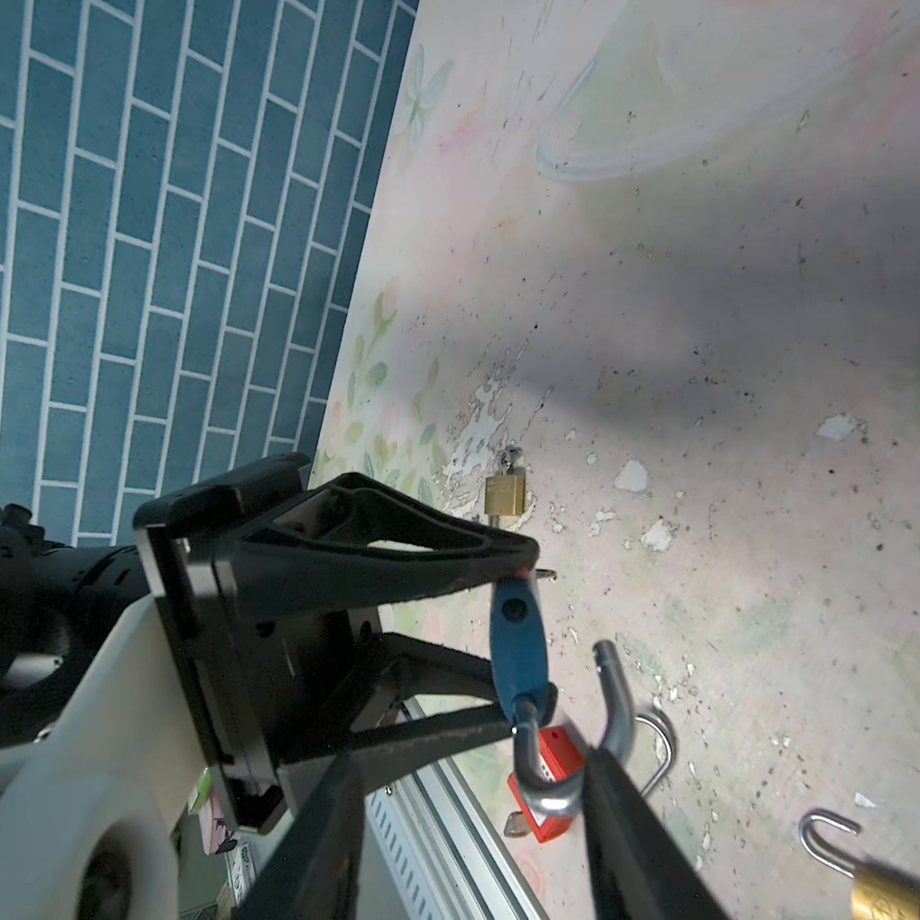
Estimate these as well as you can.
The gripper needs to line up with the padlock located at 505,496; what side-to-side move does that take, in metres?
right 0.033 metres
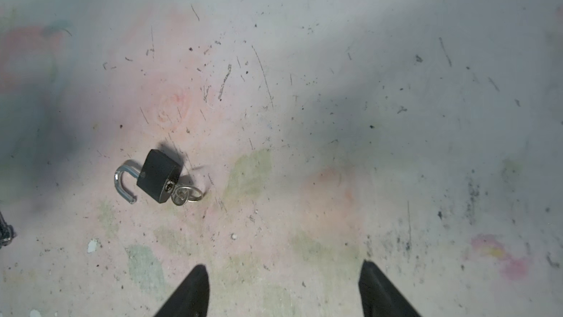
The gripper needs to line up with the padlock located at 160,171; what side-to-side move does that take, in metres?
left 0.093 metres
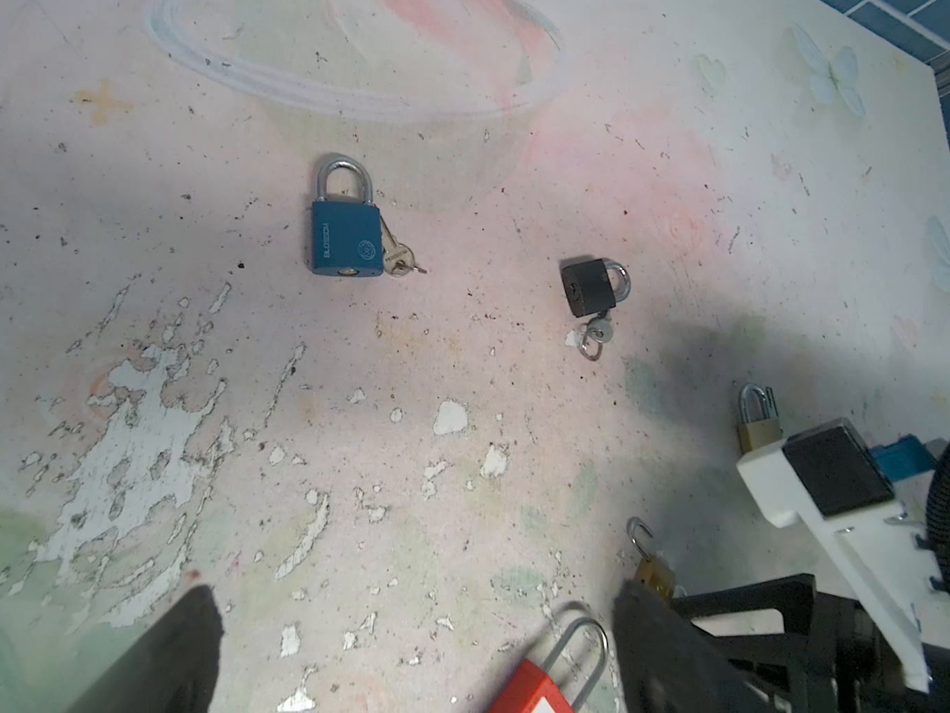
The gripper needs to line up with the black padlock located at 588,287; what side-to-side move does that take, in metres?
right 0.117 metres
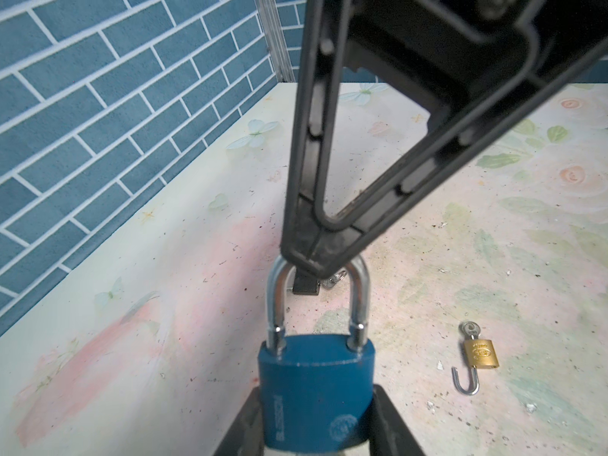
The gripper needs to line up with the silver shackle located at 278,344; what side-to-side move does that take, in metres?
left 0.010 metres
